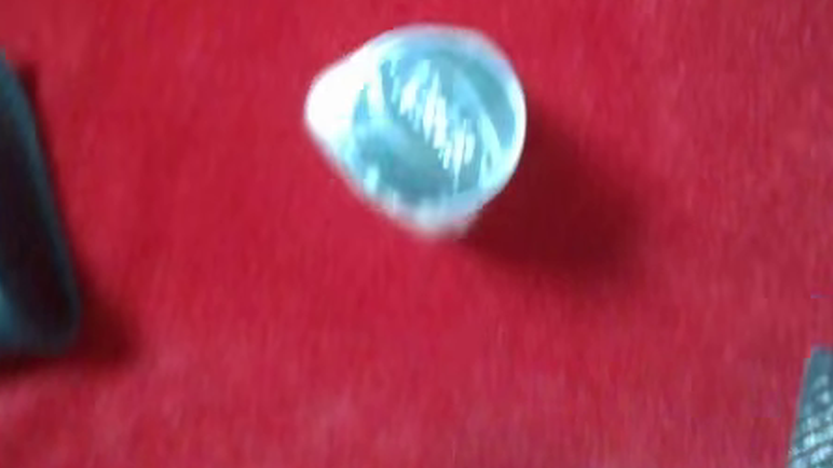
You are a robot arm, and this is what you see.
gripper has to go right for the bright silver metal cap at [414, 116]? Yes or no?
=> Yes
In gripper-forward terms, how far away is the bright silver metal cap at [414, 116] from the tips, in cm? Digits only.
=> 7.9
